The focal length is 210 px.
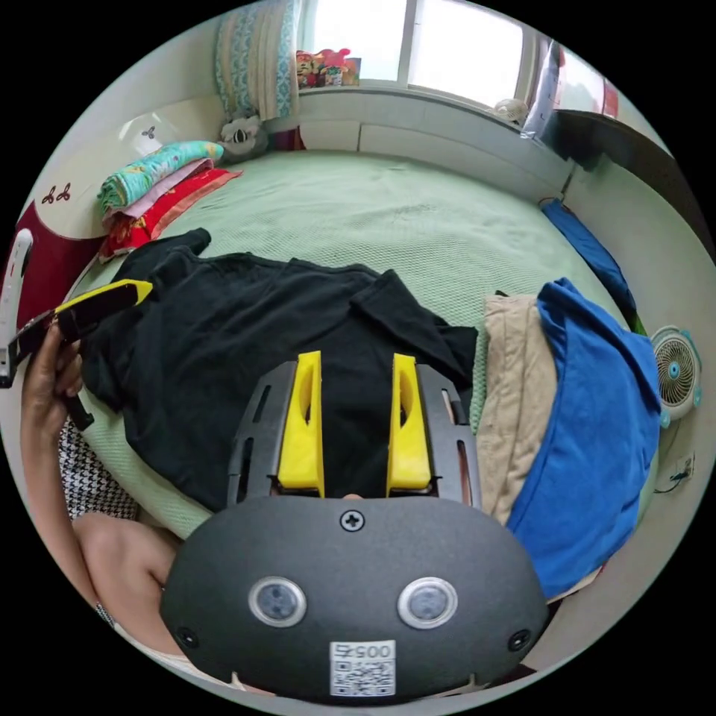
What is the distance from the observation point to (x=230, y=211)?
0.418m

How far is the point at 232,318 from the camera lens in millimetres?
254

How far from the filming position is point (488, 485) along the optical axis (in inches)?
5.47

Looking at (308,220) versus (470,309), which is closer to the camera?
(470,309)

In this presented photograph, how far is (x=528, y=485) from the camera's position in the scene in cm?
11.0

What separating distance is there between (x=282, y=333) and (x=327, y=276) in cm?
11.1

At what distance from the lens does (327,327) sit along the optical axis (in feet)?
0.824

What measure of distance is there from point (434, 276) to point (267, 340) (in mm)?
267

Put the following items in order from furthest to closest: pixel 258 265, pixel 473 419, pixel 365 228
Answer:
pixel 365 228 → pixel 258 265 → pixel 473 419

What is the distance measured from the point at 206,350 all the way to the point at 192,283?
0.496 ft

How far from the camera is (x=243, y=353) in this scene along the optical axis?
0.766 ft

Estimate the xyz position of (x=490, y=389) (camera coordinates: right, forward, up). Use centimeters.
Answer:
(13.9, 19.9, -2.7)

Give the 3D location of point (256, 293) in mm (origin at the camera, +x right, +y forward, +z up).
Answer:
(-151, 273, 103)

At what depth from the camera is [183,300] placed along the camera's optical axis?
0.258m

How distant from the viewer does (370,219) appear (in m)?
0.384

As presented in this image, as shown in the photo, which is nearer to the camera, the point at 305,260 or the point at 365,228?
the point at 305,260

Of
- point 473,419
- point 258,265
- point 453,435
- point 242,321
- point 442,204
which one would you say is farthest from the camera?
point 442,204

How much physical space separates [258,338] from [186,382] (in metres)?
0.115

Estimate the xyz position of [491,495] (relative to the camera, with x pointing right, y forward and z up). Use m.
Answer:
(0.106, 0.131, -0.107)

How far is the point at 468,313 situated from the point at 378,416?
19.6cm

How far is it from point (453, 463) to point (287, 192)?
2.331ft

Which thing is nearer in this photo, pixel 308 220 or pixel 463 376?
pixel 463 376

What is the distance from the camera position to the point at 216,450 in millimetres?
185
